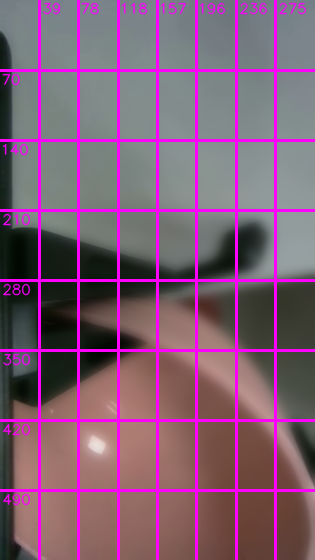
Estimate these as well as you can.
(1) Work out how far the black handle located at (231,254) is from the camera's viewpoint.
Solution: About 5.5 inches.
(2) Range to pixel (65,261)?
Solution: About 2.8 inches.
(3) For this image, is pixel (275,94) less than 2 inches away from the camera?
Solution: No.
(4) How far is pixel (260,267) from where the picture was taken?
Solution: About 6.8 inches.
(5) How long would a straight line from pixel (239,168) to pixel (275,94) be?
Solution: About 1.2 inches.
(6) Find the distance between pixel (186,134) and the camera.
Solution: About 4.9 inches.
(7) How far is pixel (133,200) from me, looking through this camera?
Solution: About 6.6 inches.
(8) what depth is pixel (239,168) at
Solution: About 5.0 inches.
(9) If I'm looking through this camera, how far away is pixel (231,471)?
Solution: About 5.2 inches.
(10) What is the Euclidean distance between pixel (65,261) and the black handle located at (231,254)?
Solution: About 3.6 inches.
